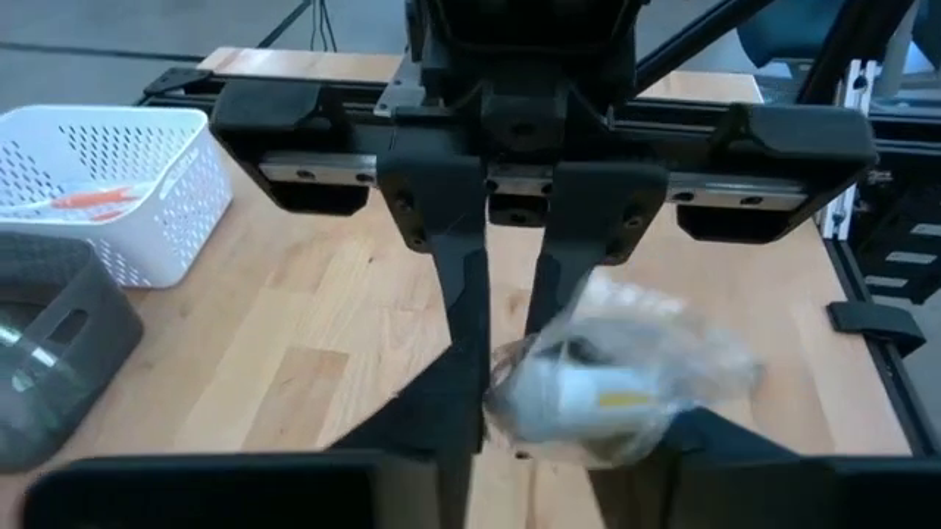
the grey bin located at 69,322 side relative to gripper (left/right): left
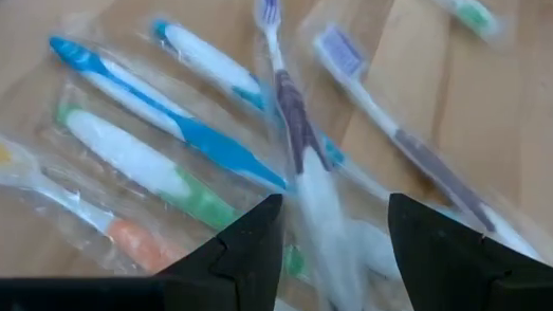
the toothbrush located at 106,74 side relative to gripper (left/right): left
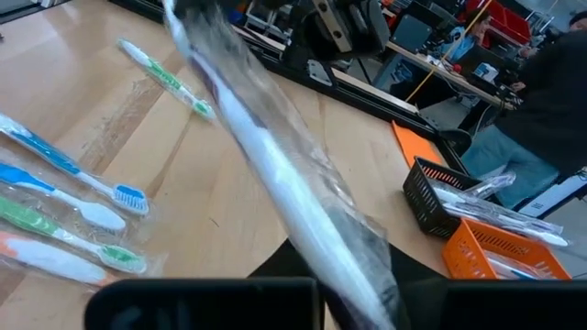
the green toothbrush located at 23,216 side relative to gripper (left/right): left
